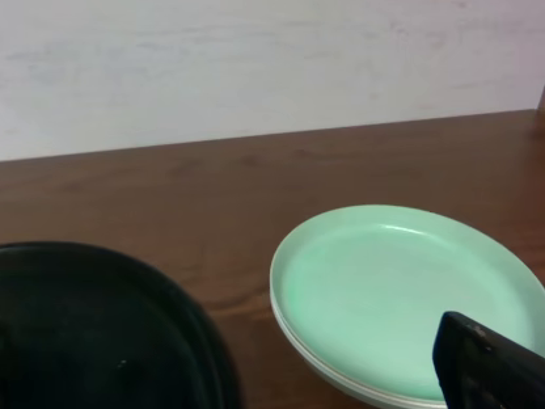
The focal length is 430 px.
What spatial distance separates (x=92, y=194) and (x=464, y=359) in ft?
1.559

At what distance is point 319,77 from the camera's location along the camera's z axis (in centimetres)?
60.7

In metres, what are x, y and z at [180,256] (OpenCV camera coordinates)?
(-0.087, 0.048, 0.390)

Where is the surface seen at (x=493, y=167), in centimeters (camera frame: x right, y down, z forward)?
(26.4, -4.6, 54.9)

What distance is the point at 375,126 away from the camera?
0.664 m

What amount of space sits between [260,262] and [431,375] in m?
0.160

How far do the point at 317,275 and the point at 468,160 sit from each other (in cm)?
31.4

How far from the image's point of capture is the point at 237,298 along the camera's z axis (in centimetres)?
34.7

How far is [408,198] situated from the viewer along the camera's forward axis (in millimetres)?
483

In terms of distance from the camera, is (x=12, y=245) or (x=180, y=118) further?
(x=180, y=118)

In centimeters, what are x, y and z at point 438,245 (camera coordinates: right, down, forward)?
(13.8, 3.5, 38.0)

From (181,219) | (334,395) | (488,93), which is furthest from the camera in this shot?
(488,93)

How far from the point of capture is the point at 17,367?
26.8 centimetres

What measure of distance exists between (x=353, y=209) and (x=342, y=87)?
11.38 inches

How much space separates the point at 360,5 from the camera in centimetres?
56.8

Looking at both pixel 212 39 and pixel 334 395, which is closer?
pixel 334 395

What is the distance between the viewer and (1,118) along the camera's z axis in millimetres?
529

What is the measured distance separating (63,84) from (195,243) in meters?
0.304

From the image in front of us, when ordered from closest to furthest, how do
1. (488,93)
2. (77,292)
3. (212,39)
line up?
(77,292)
(212,39)
(488,93)

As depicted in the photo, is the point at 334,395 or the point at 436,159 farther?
the point at 436,159

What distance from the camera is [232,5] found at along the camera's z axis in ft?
1.732

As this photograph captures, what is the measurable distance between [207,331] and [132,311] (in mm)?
70

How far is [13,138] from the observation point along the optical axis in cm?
54.7
